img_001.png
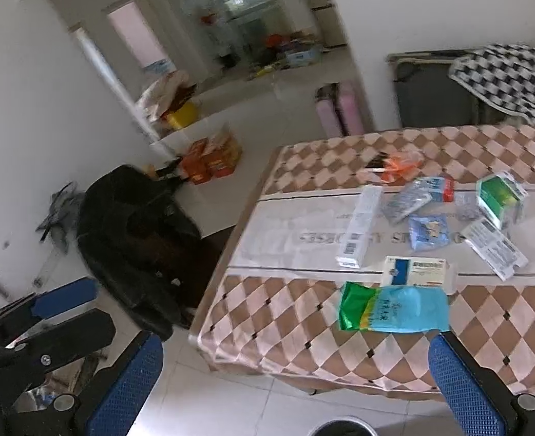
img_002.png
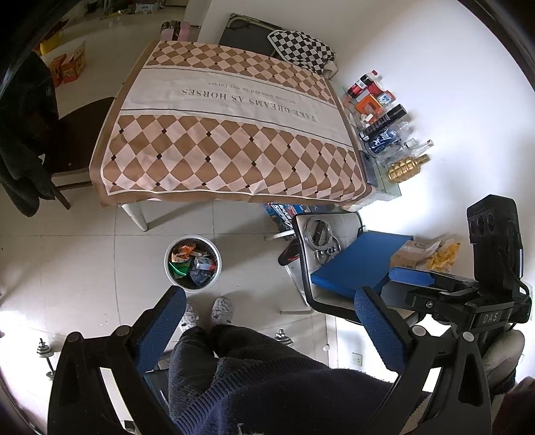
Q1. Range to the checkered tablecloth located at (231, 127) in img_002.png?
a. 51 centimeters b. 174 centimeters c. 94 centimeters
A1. a

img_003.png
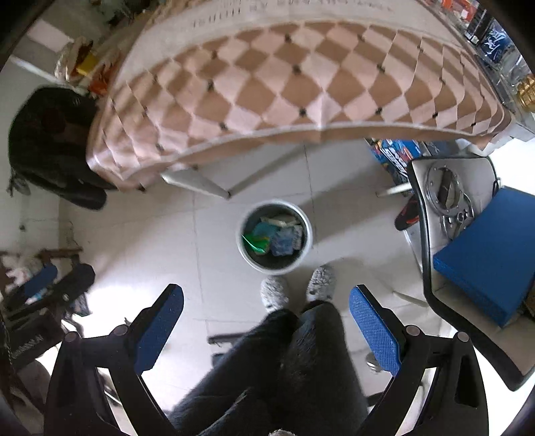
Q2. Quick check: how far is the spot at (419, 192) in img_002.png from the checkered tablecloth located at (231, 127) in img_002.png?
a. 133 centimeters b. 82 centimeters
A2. b

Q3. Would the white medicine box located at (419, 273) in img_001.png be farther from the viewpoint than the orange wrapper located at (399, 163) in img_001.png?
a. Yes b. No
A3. b

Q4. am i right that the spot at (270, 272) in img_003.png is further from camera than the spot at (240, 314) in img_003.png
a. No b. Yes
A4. a

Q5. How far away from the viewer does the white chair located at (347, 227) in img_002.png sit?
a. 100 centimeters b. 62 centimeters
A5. a

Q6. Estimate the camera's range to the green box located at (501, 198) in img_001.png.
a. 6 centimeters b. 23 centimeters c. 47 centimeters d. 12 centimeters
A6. c

